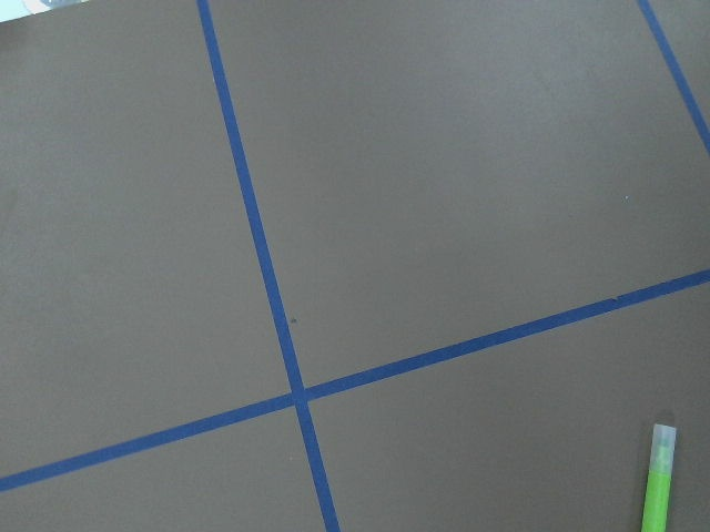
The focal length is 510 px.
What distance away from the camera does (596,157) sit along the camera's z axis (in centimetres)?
46.1

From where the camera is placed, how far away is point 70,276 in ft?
1.430

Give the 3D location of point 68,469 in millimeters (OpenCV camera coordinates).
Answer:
(-224, 157, 400)

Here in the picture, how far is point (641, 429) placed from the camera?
407 millimetres

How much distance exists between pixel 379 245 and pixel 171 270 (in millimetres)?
179

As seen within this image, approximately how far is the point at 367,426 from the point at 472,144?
0.262 meters

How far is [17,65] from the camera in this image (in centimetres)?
48.3

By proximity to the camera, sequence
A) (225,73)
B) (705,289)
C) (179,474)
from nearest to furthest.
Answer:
1. (179,474)
2. (705,289)
3. (225,73)

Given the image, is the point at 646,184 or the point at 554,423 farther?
the point at 646,184

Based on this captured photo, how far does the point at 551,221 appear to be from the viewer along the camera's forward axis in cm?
44.8

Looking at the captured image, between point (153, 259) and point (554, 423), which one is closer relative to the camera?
point (554, 423)

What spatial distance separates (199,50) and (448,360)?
1.201ft

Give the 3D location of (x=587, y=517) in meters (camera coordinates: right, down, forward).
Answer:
(0.178, 0.191, 0.392)

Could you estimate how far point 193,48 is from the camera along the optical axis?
1.598ft

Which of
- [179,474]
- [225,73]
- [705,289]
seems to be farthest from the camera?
[225,73]

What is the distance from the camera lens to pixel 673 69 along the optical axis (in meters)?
0.483

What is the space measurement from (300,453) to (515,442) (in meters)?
0.169

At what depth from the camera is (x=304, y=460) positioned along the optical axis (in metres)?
0.402

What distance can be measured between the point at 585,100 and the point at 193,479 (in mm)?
471

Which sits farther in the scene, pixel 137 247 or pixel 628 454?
pixel 137 247

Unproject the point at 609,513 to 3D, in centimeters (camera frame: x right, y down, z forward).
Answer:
(19.5, 18.8, 39.3)

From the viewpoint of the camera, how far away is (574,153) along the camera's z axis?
462 millimetres

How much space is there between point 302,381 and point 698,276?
345 mm
